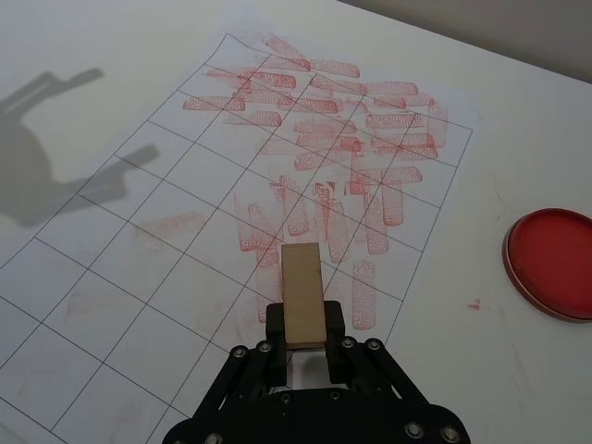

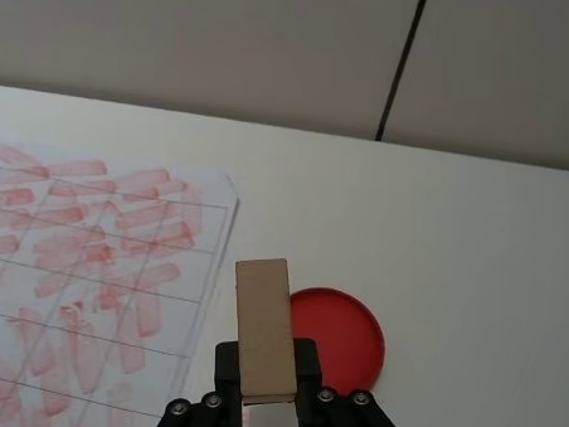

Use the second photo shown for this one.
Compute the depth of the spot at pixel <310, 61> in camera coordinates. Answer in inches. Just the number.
14.1
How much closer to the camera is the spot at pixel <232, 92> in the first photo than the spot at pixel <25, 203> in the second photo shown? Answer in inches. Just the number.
2.3
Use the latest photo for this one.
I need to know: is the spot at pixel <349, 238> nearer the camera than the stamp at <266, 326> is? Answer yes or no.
No.
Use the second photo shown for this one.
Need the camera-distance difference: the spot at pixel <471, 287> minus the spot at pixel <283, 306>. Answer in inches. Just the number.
5.5
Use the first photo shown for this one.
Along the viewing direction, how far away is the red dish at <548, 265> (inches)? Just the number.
8.1
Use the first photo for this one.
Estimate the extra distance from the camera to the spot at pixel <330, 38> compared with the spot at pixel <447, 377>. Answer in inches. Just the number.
3.1
